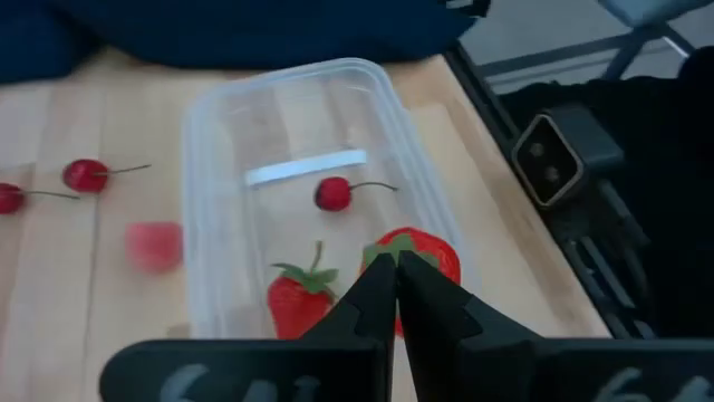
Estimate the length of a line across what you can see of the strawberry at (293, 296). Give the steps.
Actual size ≈ 3.9 cm
Opposite edges: (270, 308), (336, 276)
Apparent size = √((336 - 270)² + (308 - 276)²) = 73 px
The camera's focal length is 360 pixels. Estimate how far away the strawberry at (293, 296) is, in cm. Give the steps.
Depth = focal length · actual size / apparent size = 360 · 3.9 / 73 = 19.2 cm
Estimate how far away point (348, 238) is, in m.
0.225
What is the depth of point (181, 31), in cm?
30.6
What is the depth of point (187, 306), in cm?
20.6
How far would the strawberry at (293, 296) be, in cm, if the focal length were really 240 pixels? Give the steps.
Depth = focal length · actual size / apparent size = 240 · 3.9 / 73 = 12.8 cm
